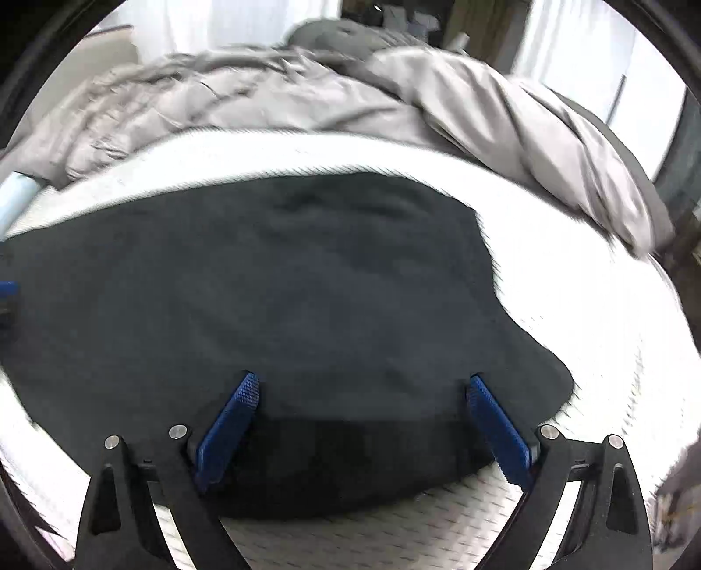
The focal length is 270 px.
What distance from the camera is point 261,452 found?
0.09m

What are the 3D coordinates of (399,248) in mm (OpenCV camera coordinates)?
(24, -33, 167)

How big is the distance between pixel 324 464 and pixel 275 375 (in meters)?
0.04

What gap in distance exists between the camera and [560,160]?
0.917 ft

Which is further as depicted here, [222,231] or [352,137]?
[352,137]

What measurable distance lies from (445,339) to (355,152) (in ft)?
1.00

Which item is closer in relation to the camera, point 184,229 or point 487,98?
point 184,229

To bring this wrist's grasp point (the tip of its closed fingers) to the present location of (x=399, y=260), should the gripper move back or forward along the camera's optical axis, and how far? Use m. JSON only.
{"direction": "forward", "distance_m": 0.033}

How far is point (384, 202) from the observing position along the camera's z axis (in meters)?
0.18

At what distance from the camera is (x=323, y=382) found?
0.372 ft

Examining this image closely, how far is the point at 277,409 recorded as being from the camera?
10.3 cm

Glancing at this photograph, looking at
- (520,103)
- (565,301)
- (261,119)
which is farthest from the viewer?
(261,119)

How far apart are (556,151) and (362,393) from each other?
42.7 cm

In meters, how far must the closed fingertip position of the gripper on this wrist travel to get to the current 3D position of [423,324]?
0.04

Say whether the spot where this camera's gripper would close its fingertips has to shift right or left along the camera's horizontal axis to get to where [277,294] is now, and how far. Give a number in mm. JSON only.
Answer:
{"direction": "left", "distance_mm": 46}

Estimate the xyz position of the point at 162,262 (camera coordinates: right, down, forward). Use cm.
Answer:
(-13.4, -2.6, 14.5)

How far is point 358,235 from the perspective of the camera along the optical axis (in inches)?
6.73

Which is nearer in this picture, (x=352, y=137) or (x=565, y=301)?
(x=565, y=301)

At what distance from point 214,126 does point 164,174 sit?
7.91 inches

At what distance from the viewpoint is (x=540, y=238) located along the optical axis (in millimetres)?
251

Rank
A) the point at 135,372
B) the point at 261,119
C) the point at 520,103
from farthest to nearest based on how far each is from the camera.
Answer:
the point at 261,119 > the point at 520,103 > the point at 135,372

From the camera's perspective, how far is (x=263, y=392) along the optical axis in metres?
0.11

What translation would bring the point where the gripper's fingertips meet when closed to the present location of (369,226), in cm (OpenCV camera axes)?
(0.4, -8.6, 4.6)

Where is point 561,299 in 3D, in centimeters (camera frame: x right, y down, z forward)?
(17.8, -0.1, 19.0)

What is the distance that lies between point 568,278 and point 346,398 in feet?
0.80

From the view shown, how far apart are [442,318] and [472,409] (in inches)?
2.11

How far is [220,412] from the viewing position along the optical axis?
0.246ft
